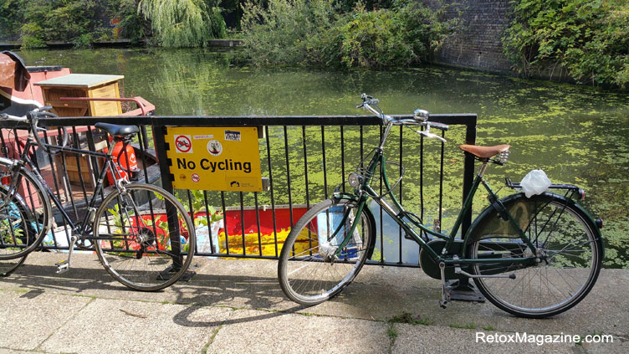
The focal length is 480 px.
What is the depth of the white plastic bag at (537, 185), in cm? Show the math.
Edge pixels: (522, 192), (547, 175)
True span ≈ 14.5 cm
Span in pixels = √((547 − 522)² + (192 − 175)²) = 30 px
Depth = focal length × true span / span in pixels = 480 × 14.5 / 30 = 232.0 cm
